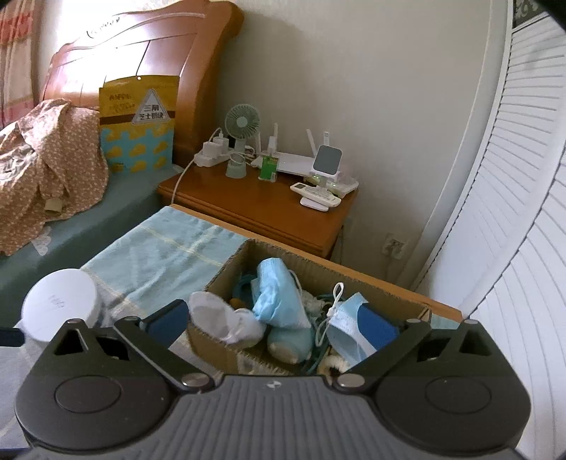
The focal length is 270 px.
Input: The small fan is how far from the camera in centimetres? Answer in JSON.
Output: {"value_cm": 67.7}
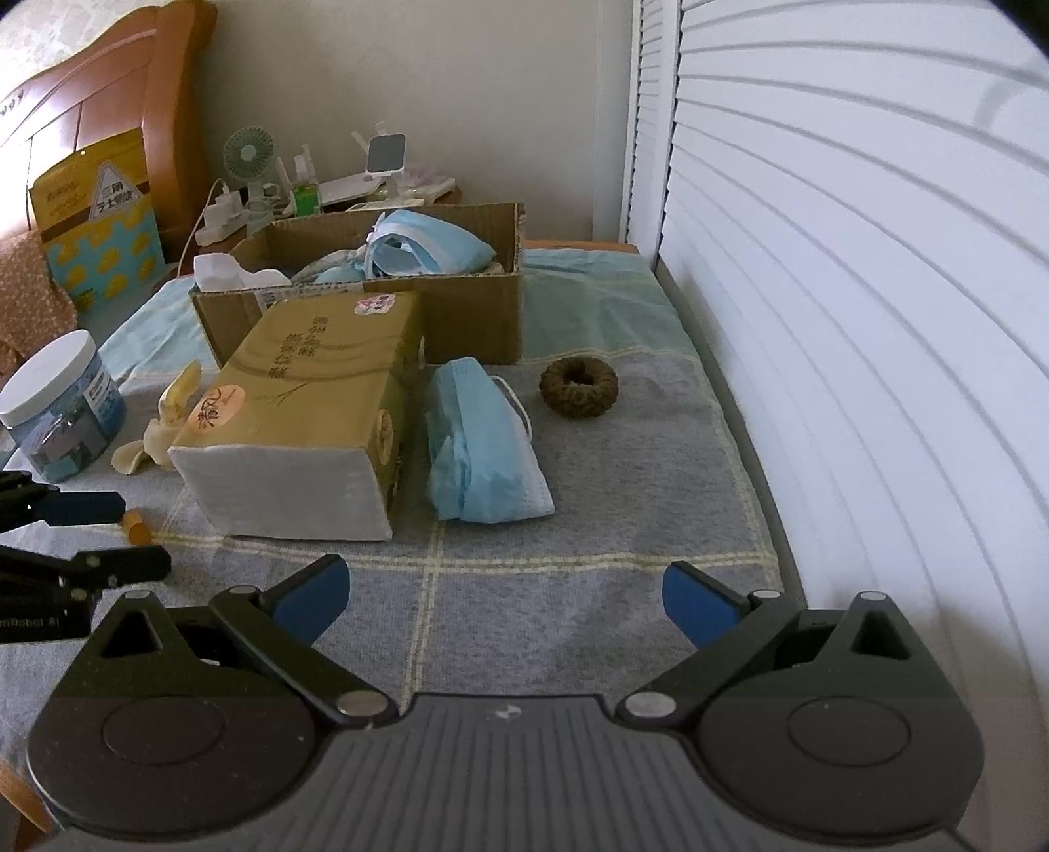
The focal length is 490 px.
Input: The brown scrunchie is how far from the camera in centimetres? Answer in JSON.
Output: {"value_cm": 25.0}
